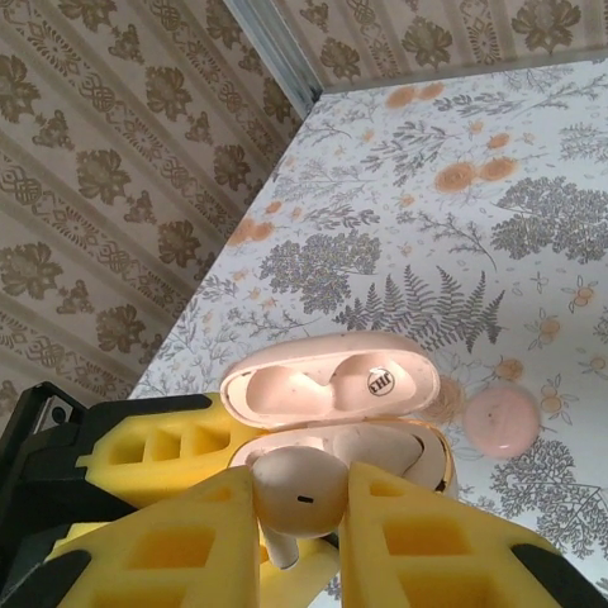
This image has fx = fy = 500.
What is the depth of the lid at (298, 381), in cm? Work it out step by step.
Physical size ≈ 5.1 cm
Opposite edges: (221, 390), (433, 368)
Size in pixels = √((433 − 221)² + (390 − 368)²) = 213 px
Depth = focal length × physical size / size in pixels = 500 × 5.1 / 213 = 12.0 cm
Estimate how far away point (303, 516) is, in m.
0.082
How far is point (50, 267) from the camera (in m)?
0.578
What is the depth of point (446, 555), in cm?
7.0
